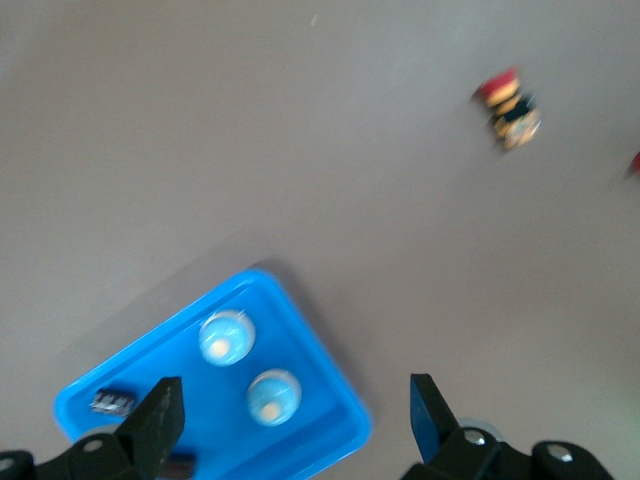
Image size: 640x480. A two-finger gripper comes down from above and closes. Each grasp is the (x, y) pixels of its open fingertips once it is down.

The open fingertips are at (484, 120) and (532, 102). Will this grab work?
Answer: Yes

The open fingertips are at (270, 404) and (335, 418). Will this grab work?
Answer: No

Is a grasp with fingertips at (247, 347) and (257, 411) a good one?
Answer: No

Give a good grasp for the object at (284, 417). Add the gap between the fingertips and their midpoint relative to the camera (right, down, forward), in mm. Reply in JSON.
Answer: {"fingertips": [[242, 385], [306, 402]], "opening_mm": 82, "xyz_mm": [-59, 190, 480]}

